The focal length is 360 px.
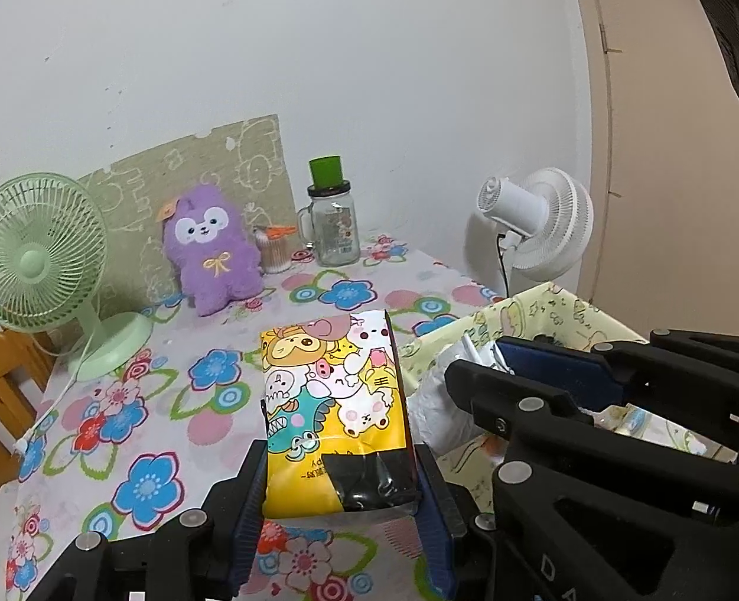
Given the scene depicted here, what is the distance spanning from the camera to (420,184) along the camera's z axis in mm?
823

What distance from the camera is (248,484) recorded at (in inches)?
3.21

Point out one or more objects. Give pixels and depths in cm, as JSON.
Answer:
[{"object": "flowered tablecloth", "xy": [143, 416], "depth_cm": 35.5}, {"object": "glossy yellow cartoon-printed tissue pack", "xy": [337, 416], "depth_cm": 10.7}]

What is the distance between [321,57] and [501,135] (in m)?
0.525

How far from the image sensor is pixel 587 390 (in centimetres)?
10.3

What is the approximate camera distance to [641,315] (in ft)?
3.395

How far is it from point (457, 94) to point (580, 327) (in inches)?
27.85

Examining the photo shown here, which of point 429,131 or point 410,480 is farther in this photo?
point 429,131

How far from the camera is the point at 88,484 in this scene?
264mm

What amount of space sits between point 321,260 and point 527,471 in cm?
59.9

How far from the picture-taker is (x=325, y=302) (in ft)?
1.737

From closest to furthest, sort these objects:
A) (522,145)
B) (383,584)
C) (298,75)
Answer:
(383,584), (298,75), (522,145)

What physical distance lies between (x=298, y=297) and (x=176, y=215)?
0.255 m

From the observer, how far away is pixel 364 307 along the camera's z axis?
0.506m

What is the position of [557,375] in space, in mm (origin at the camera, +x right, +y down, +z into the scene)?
(67, 24, 114)

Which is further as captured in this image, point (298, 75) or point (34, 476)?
point (298, 75)

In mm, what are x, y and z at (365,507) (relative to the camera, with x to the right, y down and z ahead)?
(0, 56, 88)

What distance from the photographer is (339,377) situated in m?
0.118
